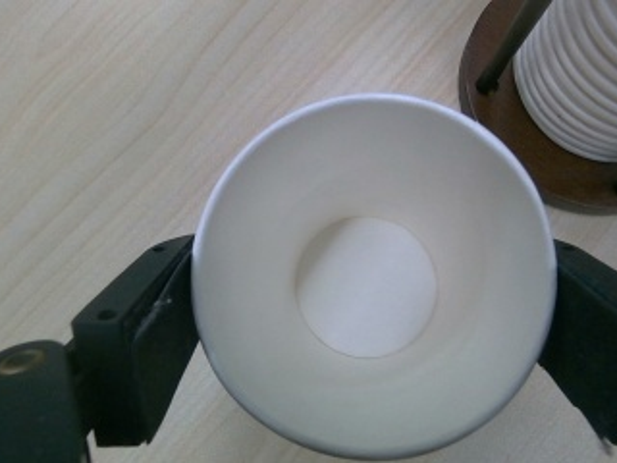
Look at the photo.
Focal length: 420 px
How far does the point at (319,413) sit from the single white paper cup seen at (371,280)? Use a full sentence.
The straight-line distance between the single white paper cup seen at (371,280) and the point at (319,413) is 0.041m.
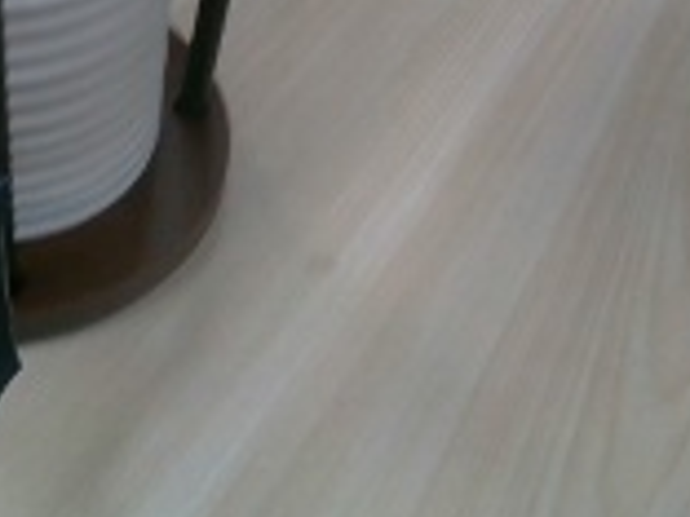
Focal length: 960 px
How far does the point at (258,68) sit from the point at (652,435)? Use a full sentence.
The straight-line distance between the point at (652,435) and the point at (258,68) is 0.133m.
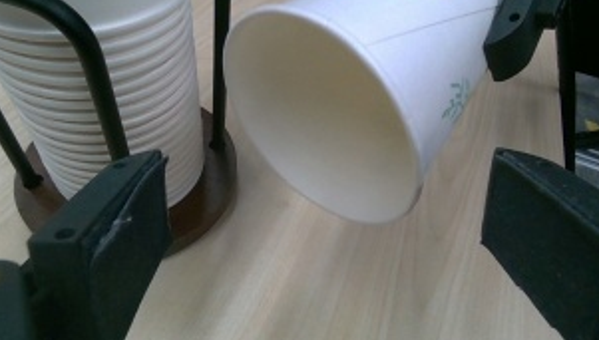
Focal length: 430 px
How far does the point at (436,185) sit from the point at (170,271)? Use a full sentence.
The straight-line distance between the point at (170,271) and the point at (436,185) is 0.156m.
